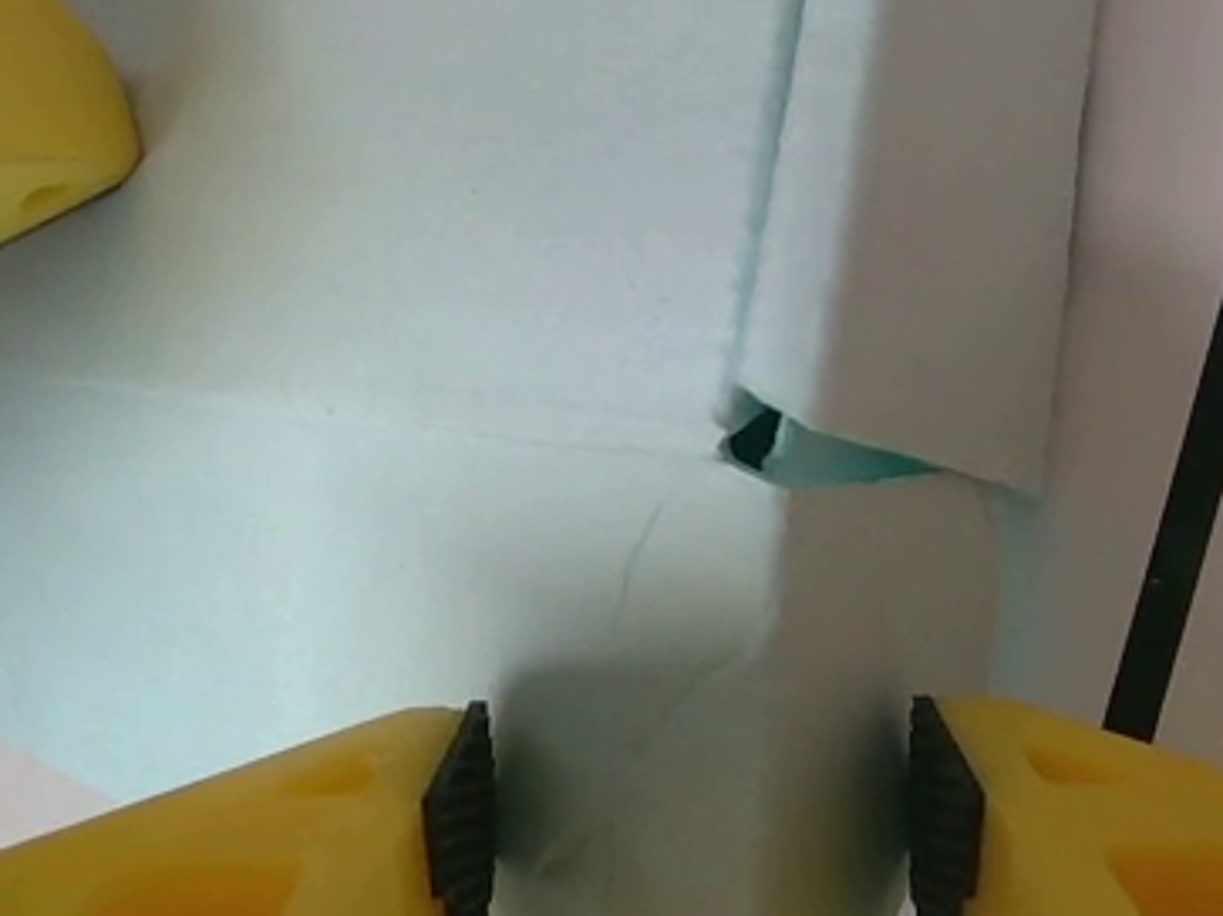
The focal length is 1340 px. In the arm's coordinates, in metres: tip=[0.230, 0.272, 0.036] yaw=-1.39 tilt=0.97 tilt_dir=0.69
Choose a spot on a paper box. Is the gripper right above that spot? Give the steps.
Paper box: pixel (439, 35)
Spot straight below the gripper: (702, 774)
Gap right in the picture ≈ -0.013 m
Gap up in the picture ≈ 0.057 m
Picture right, in the arm's axes = (cos(yaw), sin(yaw)) = (cos(-1.39), sin(-1.39)) = (0.180, -0.984)
Picture up, in the arm's axes = (-sin(yaw), cos(yaw)) = (0.984, 0.180)
Move = gap right * picture right + gap up * picture up = -0.013 * (0.180, -0.984) + 0.057 * (0.984, 0.180) = (0.054, 0.023) m
Goal = tip + move = (0.230, 0.272) + (0.054, 0.023) = (0.284, 0.295) m
Distance to move = sqrt(0.054^2 + 0.023^2) = 0.059 m
Lined up (within 0.02 m)? 0.059 >= 0.02, so no
